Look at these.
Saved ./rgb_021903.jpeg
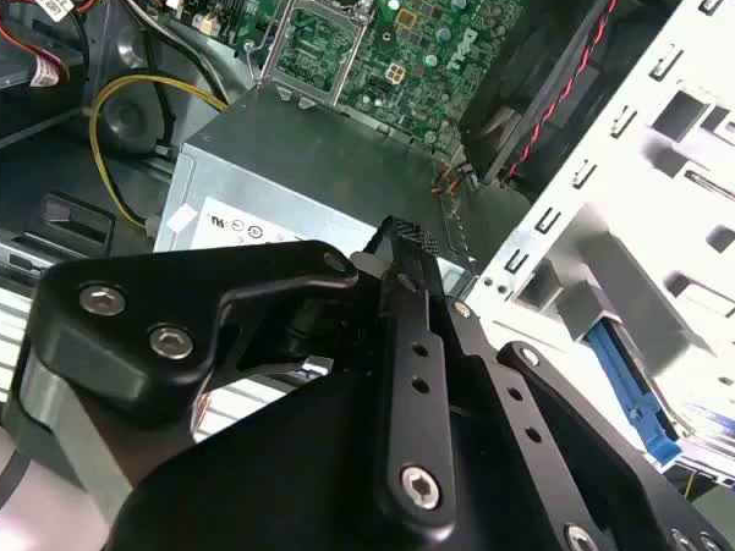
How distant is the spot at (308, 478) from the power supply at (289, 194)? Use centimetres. 15.9
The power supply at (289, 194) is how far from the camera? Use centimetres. 21.1
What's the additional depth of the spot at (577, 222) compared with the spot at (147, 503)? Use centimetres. 32.1
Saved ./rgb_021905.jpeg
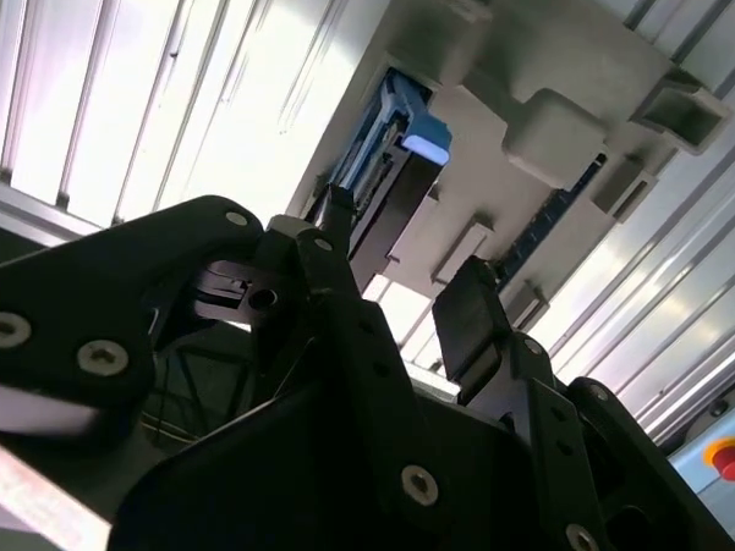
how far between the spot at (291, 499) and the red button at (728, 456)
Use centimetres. 47.8
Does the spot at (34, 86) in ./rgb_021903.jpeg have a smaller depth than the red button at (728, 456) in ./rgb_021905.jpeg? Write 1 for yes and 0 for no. 1
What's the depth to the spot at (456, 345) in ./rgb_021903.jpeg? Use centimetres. 11.0
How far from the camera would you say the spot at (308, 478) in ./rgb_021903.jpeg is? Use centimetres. 6.7
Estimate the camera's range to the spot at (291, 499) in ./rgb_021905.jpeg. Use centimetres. 6.3
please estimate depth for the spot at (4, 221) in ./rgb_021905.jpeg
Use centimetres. 35.6
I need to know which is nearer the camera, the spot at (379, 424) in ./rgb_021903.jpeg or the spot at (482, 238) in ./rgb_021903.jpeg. spot at (379, 424) in ./rgb_021903.jpeg
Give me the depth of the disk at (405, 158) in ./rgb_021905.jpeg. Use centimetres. 17.5
